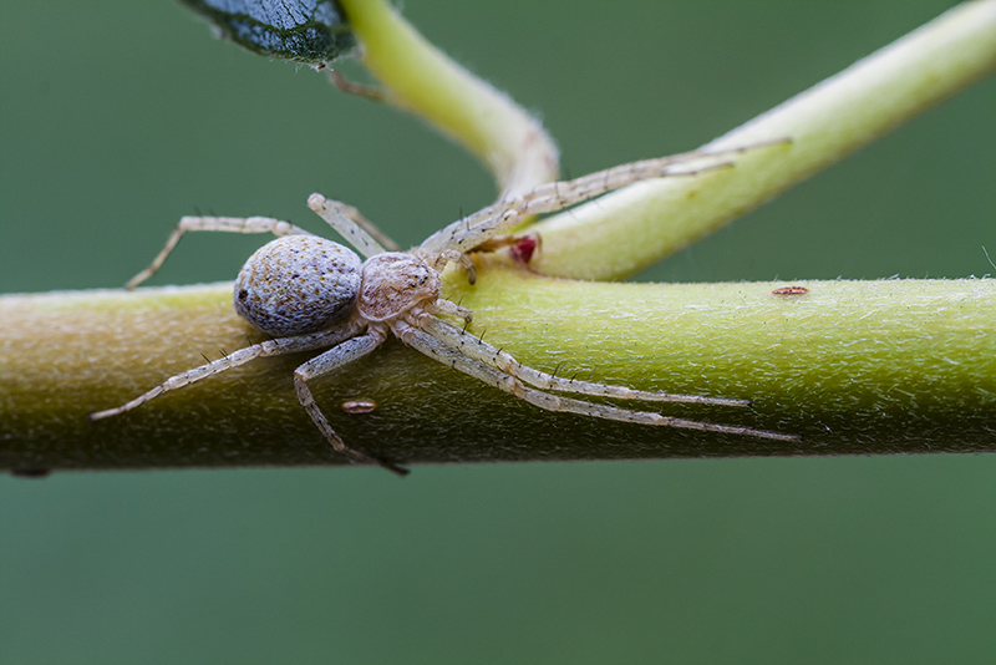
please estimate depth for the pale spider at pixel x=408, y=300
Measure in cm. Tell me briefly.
Approximately 3.9 centimeters.
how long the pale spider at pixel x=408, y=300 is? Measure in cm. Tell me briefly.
Best guess, 2.0 centimeters.
